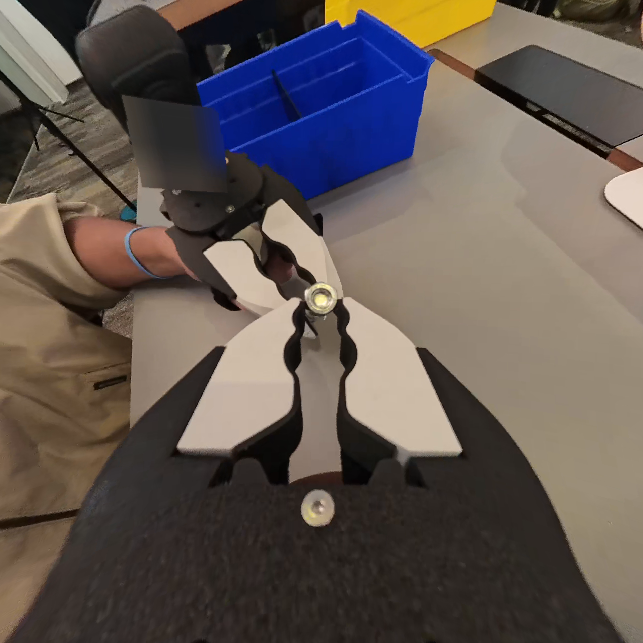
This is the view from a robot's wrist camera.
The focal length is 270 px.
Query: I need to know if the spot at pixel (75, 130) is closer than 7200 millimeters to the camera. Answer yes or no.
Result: yes
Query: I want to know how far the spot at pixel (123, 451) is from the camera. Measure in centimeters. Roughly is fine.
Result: 6 centimeters
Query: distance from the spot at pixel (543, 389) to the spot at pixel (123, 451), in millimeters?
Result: 267 millimeters
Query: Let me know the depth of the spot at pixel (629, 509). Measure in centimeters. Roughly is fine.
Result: 17 centimeters
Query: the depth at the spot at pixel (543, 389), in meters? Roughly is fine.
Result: 0.21 meters
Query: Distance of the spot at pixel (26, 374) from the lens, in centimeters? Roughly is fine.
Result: 27 centimeters
